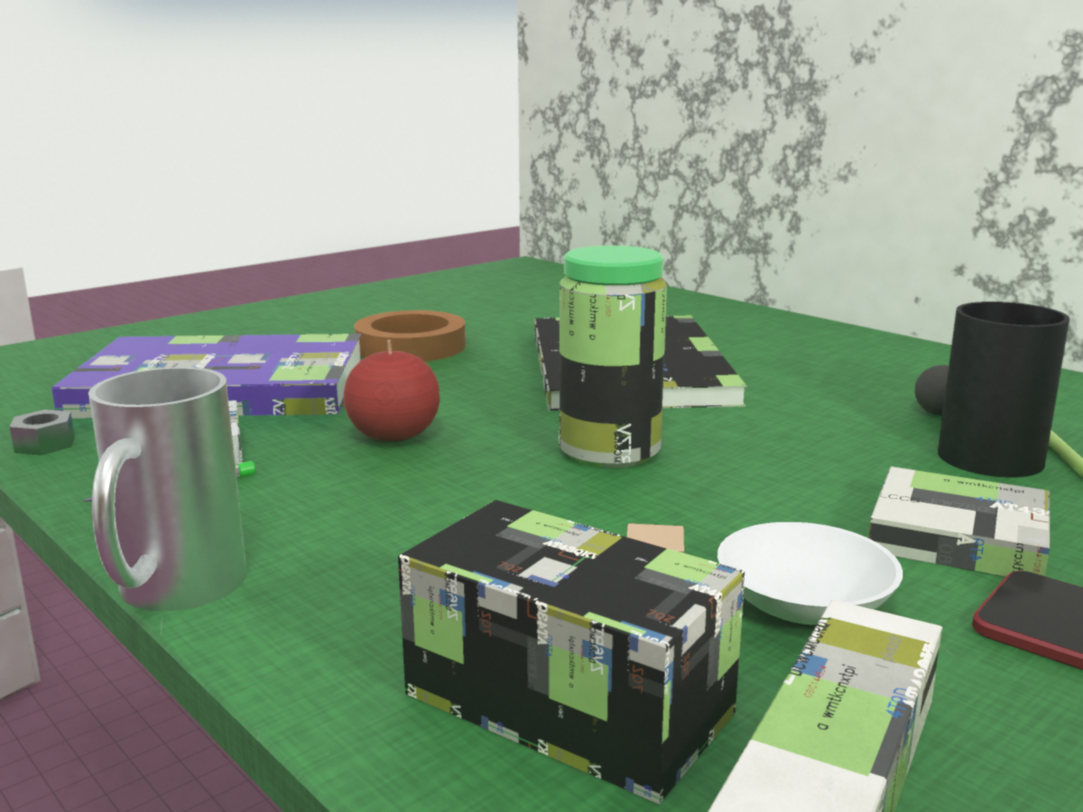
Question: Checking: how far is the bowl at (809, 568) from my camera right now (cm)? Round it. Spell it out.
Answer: fifty-seven centimetres

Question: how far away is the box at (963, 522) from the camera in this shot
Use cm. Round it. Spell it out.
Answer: fifty-eight centimetres

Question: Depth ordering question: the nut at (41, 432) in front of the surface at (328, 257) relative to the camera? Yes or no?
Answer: yes

